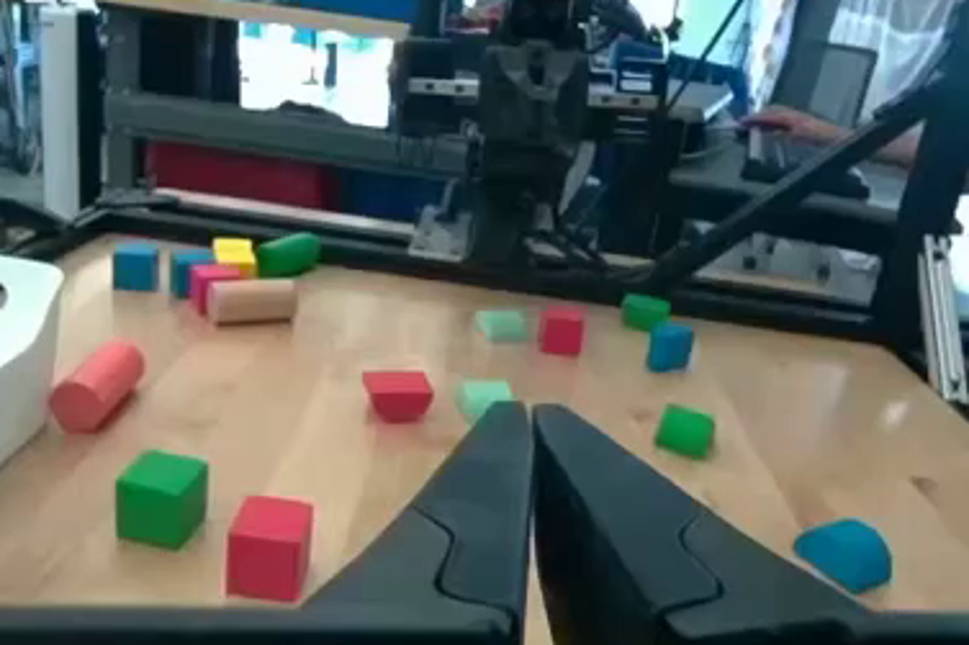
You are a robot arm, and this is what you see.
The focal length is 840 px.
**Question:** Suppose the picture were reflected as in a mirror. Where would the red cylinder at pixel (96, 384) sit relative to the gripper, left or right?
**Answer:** right

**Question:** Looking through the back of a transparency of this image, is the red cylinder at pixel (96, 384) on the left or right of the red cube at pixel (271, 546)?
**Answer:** right

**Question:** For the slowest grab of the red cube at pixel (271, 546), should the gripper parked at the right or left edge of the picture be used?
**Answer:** right

